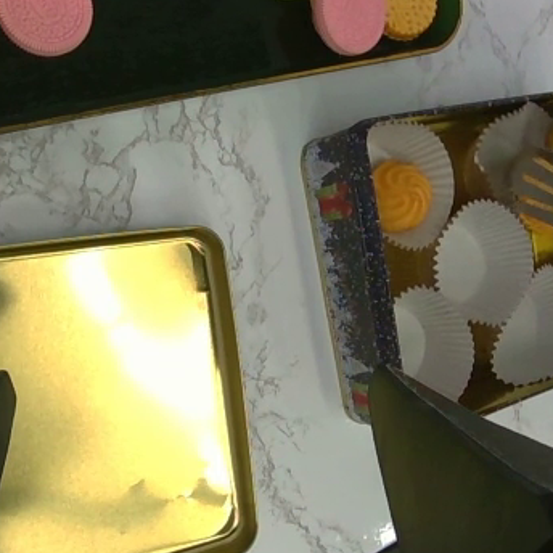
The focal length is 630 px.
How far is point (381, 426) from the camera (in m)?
0.138
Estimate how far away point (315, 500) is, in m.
0.368
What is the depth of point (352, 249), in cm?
32.8
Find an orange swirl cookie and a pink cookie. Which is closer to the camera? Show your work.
Orange swirl cookie: pixel (401, 184), depth ≈ 35.2 cm
Pink cookie: pixel (44, 2), depth ≈ 28.6 cm
Depths: 28.6 < 35.2
Answer: pink cookie
